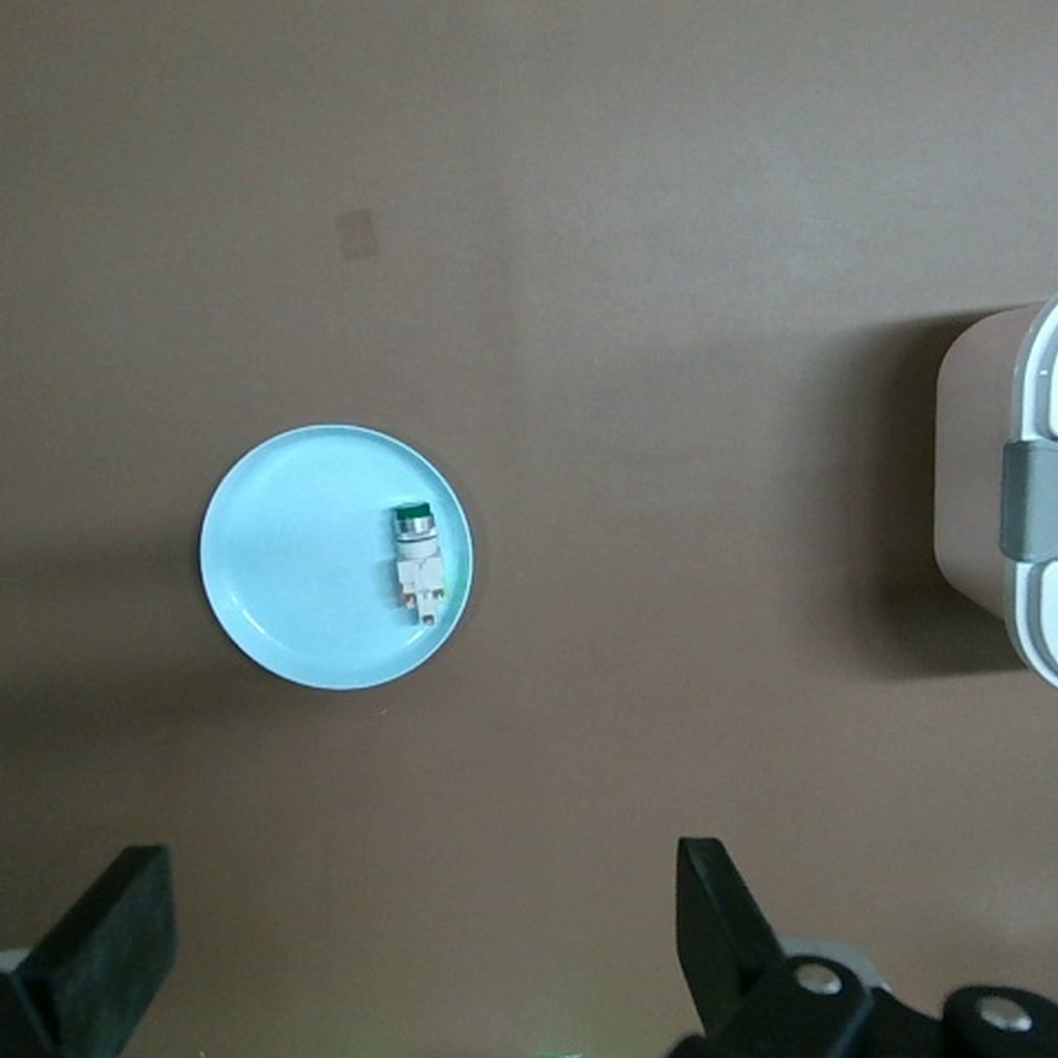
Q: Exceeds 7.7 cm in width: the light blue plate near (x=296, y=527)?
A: yes
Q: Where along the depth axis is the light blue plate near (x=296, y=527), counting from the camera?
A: 59.1 cm
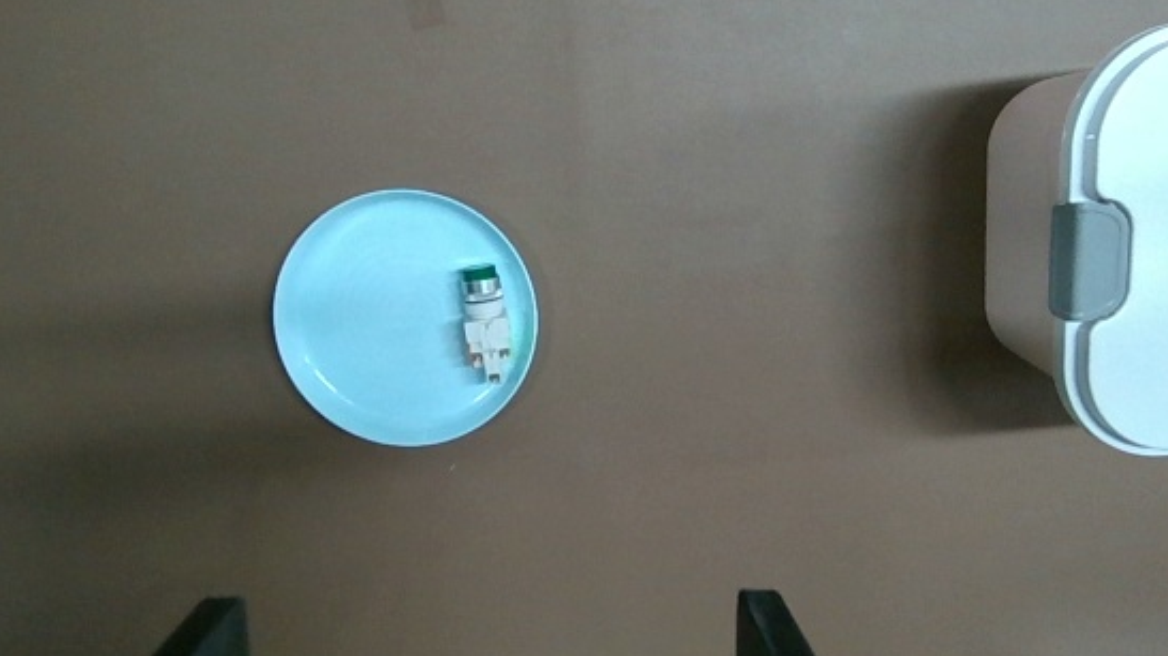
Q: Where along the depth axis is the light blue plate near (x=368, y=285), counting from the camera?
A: 58.9 cm
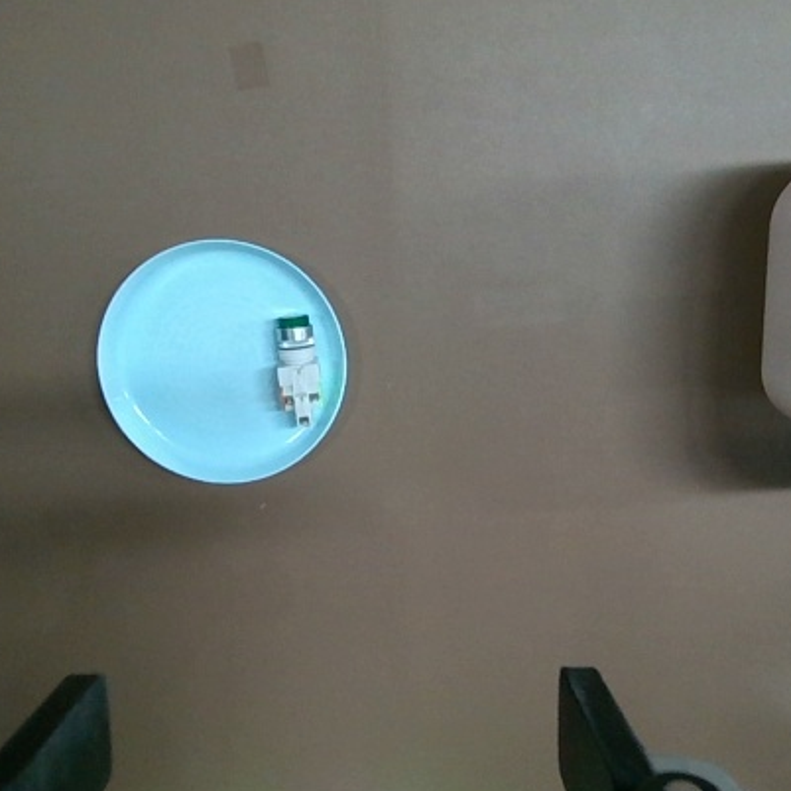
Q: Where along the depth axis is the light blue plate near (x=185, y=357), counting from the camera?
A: 58.0 cm
